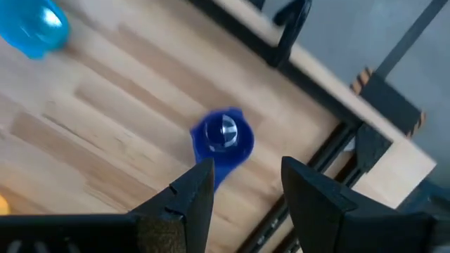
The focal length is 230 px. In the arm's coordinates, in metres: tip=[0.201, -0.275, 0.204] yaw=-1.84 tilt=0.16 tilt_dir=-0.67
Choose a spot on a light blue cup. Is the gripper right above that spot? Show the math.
Light blue cup: at (35, 28)
Where the gripper would land: (227, 108)
Gap right in the picture ≈ -0.222 m
Gap up in the picture ≈ 0.097 m
Picture right, in the arm's axes = (cos(yaw), sin(yaw)) = (cos(-1.84), sin(-1.84)) = (-0.266, -0.964)
Picture up, in the arm's axes = (-sin(yaw), cos(yaw)) = (0.964, -0.266)
Move = gap right × picture right + gap up × picture up = -0.222 × (-0.266, -0.964) + 0.097 × (0.964, -0.266) = (0.153, 0.188) m
Target = tip + move = (0.201, -0.275) + (0.153, 0.188) = (0.354, -0.087) m
Length of the move = √(0.153² + 0.188²) = 0.242 m
Lined up (within 0.02 m)? 0.242 ≥ 0.02, so no
